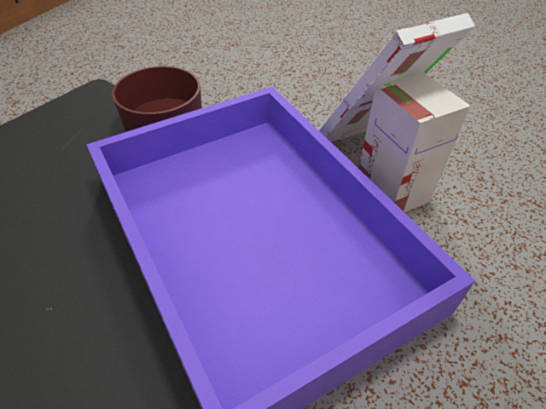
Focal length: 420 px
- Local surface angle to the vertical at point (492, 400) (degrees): 90°
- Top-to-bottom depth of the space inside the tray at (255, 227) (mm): 32 mm
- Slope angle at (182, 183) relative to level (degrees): 0°
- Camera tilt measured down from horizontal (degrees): 48°
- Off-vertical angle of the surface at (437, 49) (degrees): 30°
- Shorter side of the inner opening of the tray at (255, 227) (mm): 151 mm
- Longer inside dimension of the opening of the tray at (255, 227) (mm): 223 mm
